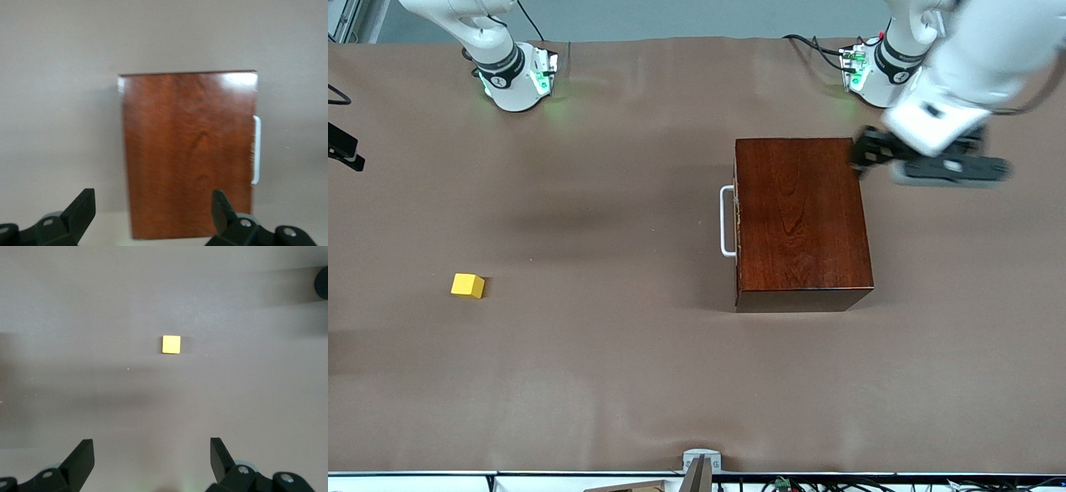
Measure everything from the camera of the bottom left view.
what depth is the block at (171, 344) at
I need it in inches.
It's roughly 22.2 in from the lens.
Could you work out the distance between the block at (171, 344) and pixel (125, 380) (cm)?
Around 19.1 cm, point to point.
